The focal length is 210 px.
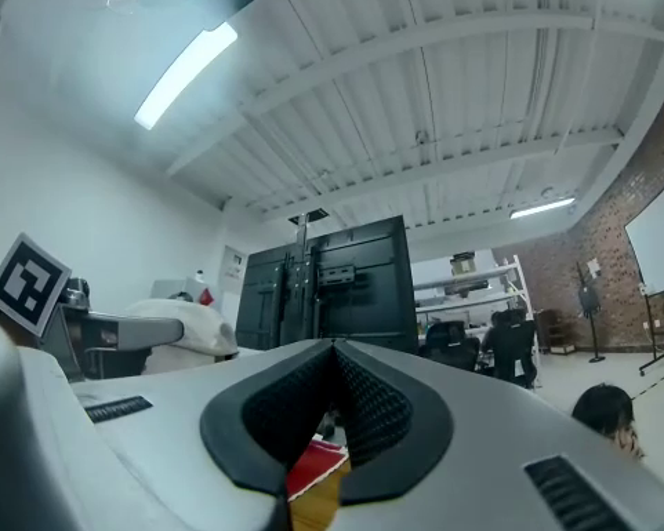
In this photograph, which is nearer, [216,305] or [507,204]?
[216,305]

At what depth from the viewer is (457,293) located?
372.8 centimetres

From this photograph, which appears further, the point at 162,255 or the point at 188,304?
the point at 162,255

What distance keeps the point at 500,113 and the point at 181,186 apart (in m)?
4.31

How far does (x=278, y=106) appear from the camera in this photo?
1.74 m

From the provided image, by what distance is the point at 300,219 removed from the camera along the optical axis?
1.41 m

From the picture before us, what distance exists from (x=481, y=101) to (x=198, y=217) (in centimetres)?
396.1

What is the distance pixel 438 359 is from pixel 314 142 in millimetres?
2605

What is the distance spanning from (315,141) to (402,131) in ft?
3.43

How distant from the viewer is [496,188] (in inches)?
112.69

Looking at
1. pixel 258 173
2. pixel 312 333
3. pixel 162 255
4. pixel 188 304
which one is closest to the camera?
pixel 188 304

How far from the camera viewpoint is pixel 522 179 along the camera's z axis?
2.59 m

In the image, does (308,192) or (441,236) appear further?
(441,236)

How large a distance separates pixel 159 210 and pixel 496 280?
6435 mm

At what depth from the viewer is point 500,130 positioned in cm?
179.7

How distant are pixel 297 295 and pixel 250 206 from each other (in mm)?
2860

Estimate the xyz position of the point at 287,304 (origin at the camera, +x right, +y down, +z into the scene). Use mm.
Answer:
(-273, 243, 1290)

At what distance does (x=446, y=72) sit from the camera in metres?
1.28

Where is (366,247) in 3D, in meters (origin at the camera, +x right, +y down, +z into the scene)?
(0.203, -0.103, 1.209)

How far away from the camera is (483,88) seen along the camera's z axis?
4.446ft

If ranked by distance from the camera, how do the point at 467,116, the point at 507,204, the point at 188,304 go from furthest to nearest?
1. the point at 507,204
2. the point at 467,116
3. the point at 188,304

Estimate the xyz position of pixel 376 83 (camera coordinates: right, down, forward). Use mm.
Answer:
(417, -1708, 1491)

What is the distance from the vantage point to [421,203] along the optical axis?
3.40m
